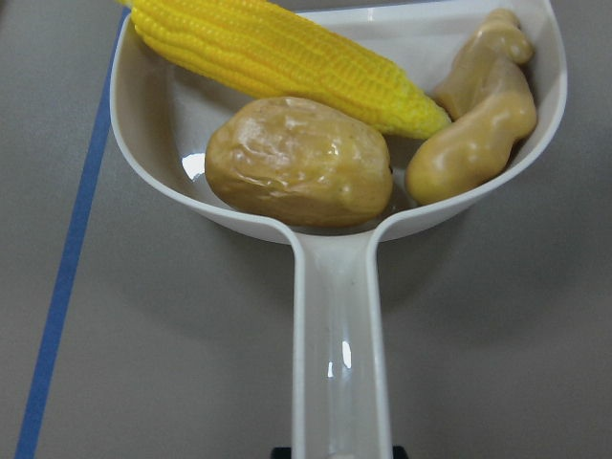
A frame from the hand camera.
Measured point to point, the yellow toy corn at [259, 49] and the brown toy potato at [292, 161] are 6.2 cm apart.
